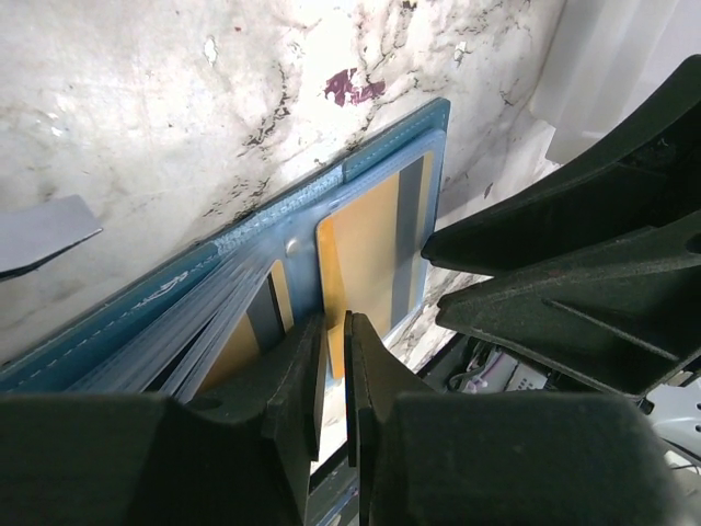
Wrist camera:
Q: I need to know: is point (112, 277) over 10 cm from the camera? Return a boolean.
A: false
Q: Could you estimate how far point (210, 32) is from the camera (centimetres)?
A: Somewhere near 7.8 cm.
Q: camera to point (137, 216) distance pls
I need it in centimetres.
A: Looks like 8.5 cm.
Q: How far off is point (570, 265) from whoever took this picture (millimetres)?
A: Around 138 mm.
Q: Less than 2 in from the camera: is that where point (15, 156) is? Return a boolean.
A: false
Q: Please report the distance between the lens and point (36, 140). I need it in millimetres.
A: That's 66 mm.
